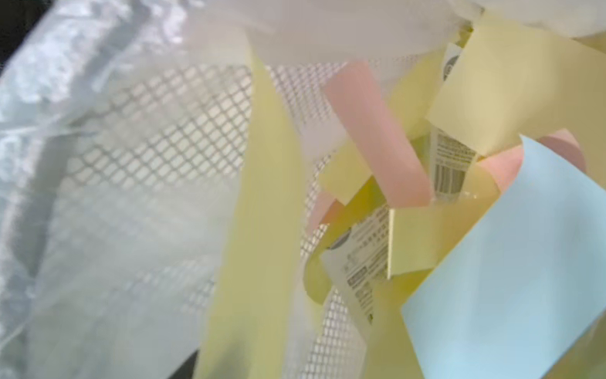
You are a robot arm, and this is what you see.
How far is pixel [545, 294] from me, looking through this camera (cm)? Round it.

Looks like 14 cm.

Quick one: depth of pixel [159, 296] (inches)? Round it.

6 in, roughly.

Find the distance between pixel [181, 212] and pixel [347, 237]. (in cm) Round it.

7 cm

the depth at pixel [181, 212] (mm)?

Looks like 141 mm.

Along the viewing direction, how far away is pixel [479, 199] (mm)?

180 mm, roughly.

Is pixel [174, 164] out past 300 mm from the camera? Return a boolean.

False

